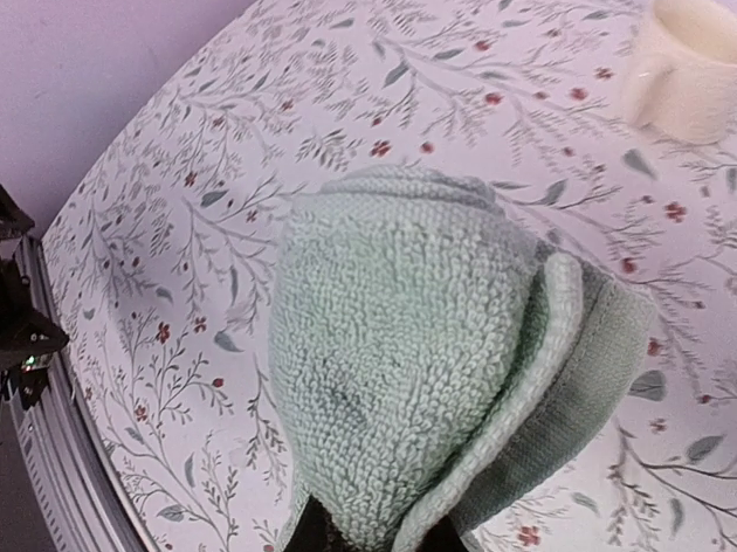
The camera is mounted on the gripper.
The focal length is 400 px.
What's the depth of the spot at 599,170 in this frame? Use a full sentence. The spot at 599,170 appears at a camera distance of 9.9 inches.
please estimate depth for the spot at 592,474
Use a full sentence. Measured from the camera, the spot at 592,474 is 7.5 inches away.
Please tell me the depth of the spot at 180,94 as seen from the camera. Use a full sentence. The spot at 180,94 lies at roughly 18.0 inches from the camera.
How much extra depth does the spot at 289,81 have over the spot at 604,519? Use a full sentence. Relative to the camera, the spot at 289,81 is deeper than the spot at 604,519 by 8.3 inches.
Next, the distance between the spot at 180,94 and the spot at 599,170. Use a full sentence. As the crow flies, the spot at 180,94 to the spot at 599,170 is 19.7 inches.
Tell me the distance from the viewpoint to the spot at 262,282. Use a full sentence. In camera coordinates, the spot at 262,282 has a depth of 12.0 inches.
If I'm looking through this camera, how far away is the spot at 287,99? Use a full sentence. The picture puts the spot at 287,99 at a depth of 14.8 inches.
